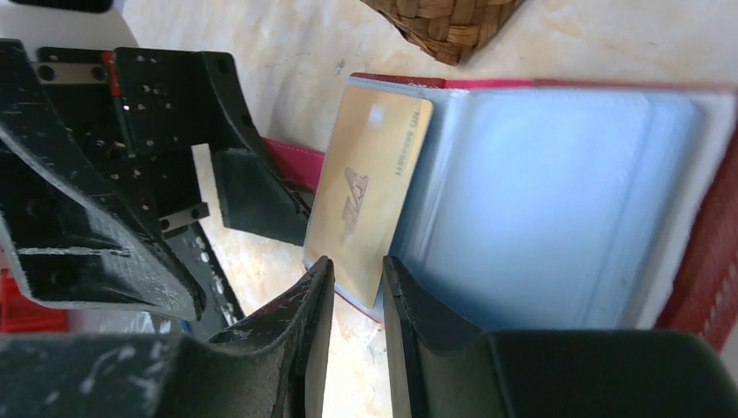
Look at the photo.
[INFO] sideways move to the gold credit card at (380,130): 0.9 cm to the right
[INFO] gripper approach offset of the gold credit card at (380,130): 4.0 cm
